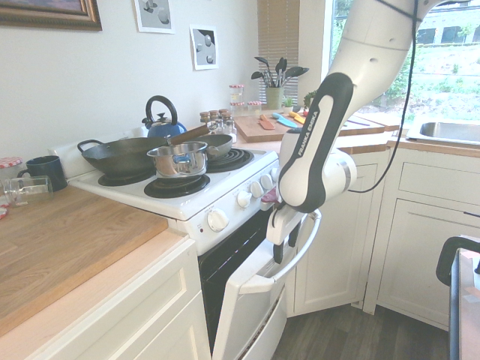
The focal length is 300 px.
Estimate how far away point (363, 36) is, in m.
0.47
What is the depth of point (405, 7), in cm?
43.8
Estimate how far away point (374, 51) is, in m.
0.47
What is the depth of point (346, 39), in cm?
49.2
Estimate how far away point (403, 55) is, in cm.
47.6
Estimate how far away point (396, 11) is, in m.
0.44
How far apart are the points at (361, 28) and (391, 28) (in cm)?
4.3
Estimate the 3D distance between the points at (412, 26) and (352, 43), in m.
0.09
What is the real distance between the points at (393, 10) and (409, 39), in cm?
5.8
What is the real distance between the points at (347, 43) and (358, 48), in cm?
2.3
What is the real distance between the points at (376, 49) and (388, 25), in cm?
3.4
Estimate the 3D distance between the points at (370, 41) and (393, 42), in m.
0.03
